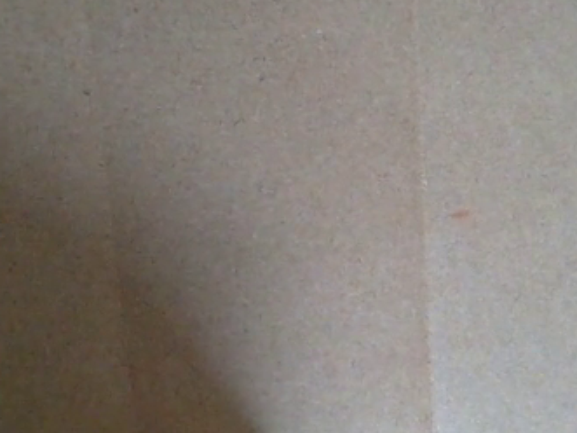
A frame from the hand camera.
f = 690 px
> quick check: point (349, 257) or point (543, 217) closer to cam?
Point (349, 257)
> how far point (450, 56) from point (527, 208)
About 1.3 inches
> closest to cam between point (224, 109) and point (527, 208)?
Point (224, 109)
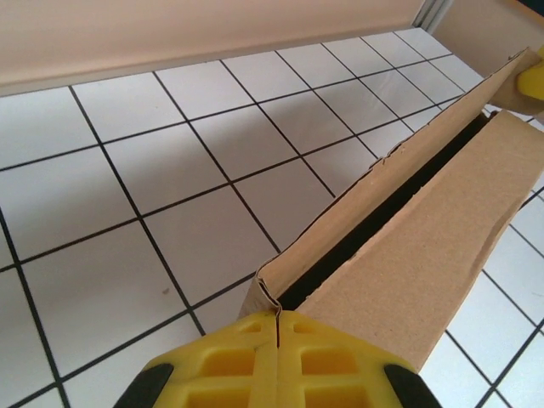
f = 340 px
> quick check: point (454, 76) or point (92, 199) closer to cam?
Point (92, 199)
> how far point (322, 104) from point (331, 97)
About 1.1 inches
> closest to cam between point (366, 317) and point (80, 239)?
Point (366, 317)
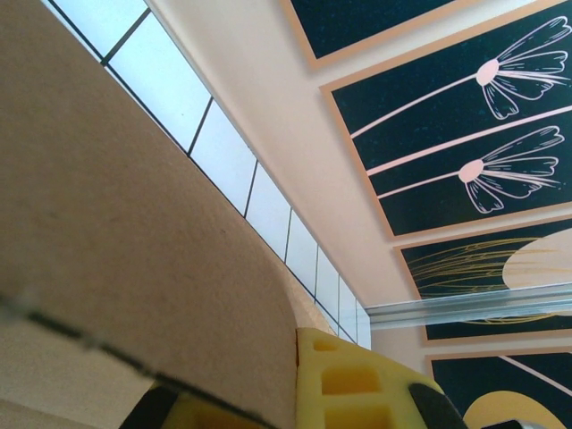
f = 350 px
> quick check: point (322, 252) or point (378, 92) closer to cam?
Point (378, 92)
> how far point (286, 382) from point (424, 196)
About 20.6 inches
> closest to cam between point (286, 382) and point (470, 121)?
Point (286, 382)
